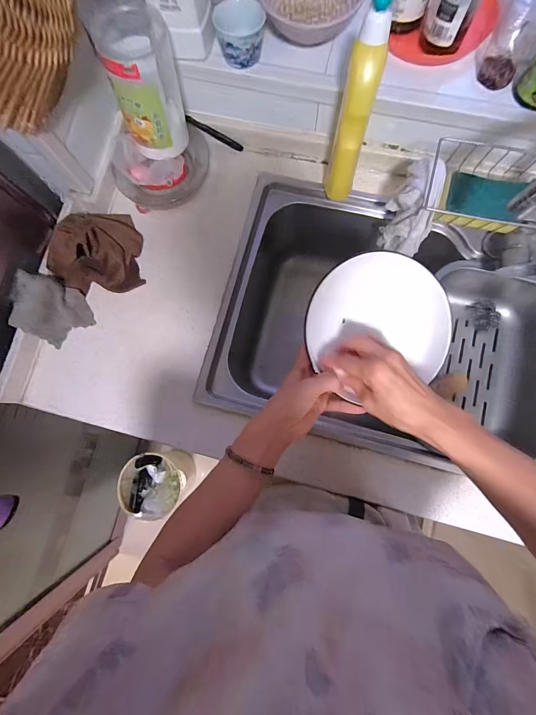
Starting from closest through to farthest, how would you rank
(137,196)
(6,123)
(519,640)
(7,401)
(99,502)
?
(519,640), (6,123), (7,401), (137,196), (99,502)

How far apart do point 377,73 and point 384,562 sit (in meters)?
0.561

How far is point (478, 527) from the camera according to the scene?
1.585 ft

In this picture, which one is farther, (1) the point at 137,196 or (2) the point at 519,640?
(1) the point at 137,196

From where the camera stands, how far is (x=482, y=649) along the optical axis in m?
0.193

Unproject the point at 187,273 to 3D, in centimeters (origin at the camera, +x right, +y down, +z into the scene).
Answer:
(-15.2, -15.9, 60.7)

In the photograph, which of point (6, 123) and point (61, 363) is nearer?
point (6, 123)

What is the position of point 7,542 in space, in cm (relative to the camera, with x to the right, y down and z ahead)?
(-54.1, 38.4, 66.2)

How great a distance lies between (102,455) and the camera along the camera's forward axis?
0.935m

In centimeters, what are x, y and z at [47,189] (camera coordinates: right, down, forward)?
(-36.6, -27.9, 53.0)

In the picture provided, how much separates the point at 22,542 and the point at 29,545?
3.3cm

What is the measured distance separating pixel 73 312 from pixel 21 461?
1.086ft

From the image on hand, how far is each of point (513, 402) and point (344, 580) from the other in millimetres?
549

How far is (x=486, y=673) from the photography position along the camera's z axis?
18.2 cm

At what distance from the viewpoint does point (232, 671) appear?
0.171 m

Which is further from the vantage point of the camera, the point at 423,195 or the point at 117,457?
the point at 117,457

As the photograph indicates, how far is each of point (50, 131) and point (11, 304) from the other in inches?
10.72

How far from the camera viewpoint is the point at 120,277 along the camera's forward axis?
58.6 centimetres

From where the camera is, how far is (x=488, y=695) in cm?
17.4

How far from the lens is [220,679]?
6.65 inches

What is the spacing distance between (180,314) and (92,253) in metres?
0.180

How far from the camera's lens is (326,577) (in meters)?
0.237

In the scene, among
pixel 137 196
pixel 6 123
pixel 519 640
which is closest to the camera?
pixel 519 640
